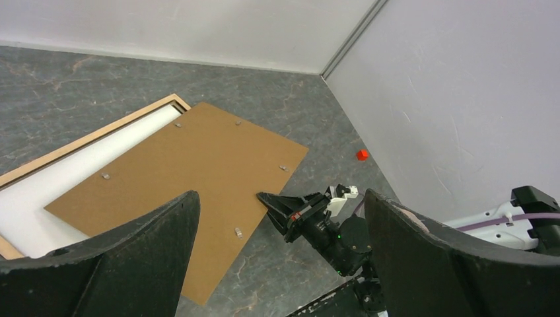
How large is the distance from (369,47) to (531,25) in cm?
45.4

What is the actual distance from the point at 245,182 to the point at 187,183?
0.108 metres

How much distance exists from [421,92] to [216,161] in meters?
0.679

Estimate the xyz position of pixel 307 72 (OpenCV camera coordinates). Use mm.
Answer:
(89, -341, 1113)

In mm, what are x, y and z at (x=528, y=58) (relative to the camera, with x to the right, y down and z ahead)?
(586, -243, 679)

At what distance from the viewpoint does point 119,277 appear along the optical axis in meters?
0.076

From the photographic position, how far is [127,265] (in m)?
0.080

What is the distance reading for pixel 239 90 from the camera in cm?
85.8

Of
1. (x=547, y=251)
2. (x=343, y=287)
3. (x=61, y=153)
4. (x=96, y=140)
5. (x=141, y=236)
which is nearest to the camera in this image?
(x=141, y=236)

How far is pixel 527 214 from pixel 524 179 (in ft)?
1.318

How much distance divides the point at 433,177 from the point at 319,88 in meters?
0.508

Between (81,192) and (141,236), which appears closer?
(141,236)

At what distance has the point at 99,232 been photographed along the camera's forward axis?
437 mm

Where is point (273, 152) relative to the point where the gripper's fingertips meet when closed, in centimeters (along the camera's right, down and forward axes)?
(-2.3, -3.3, 48.3)

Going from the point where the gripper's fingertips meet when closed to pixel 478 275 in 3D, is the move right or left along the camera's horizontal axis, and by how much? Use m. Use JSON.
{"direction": "right", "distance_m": 0.044}

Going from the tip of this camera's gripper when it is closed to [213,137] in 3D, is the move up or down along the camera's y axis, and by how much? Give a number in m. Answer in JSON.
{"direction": "up", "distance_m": 0.068}

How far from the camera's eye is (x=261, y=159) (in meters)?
0.612

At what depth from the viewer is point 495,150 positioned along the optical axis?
0.752 metres

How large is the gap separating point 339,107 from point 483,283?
3.481ft

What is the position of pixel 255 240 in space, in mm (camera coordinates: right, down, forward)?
(-62, 175, 616)

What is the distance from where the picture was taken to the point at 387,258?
114 mm

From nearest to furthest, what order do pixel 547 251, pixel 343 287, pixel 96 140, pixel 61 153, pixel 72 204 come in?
pixel 547 251, pixel 72 204, pixel 61 153, pixel 96 140, pixel 343 287

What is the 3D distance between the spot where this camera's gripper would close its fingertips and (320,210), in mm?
381

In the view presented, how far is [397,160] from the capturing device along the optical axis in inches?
38.48

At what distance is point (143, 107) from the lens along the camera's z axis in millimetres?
644

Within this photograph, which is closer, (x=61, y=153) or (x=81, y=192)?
(x=81, y=192)

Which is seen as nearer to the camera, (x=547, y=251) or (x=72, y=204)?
(x=547, y=251)
